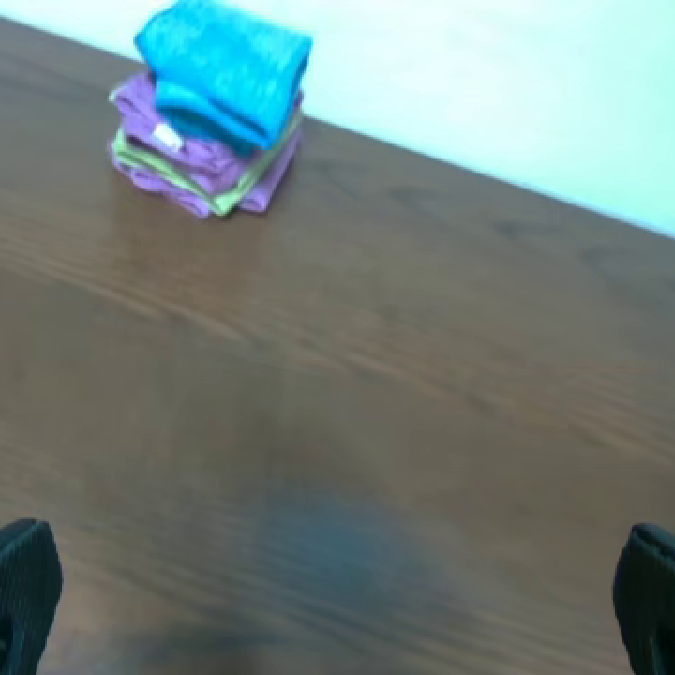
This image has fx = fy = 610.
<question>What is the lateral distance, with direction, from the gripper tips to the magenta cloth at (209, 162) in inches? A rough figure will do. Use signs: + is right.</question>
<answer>-4</answer>
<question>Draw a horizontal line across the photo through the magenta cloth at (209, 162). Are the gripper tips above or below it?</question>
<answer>below</answer>
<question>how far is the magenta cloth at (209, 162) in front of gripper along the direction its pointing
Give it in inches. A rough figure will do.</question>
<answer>16</answer>
